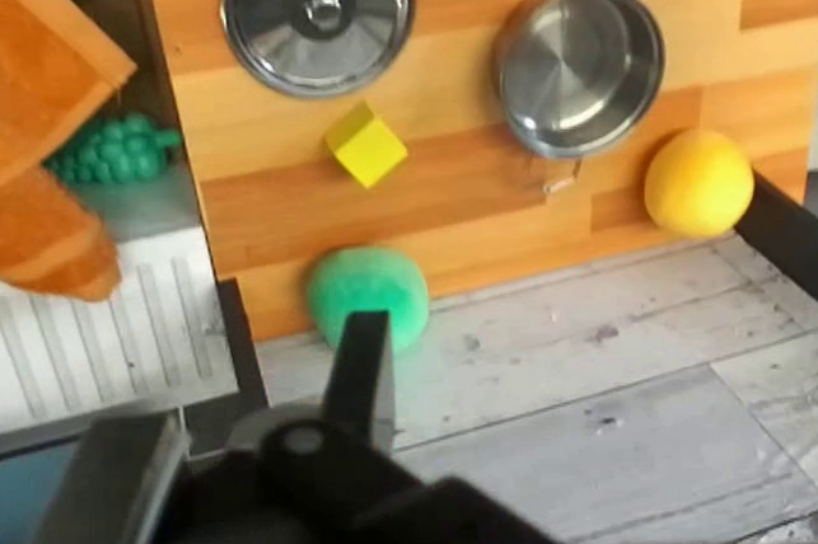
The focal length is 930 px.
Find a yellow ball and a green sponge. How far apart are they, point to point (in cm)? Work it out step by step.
Yellow ball: pixel (699, 173), depth ≈ 57.7 cm
Green sponge: pixel (365, 278), depth ≈ 52.5 cm
Offset across the image ≈ 20.9 cm
Depth offset = 57.7 - 52.5 = 5.2 cm
Straight-line distance = √(offset across the image² + depth offset²) = √(20.9² + 5.2²) = 21.5 cm
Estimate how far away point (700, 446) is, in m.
0.469
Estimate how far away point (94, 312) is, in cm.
51.3
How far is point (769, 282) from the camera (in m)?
0.595
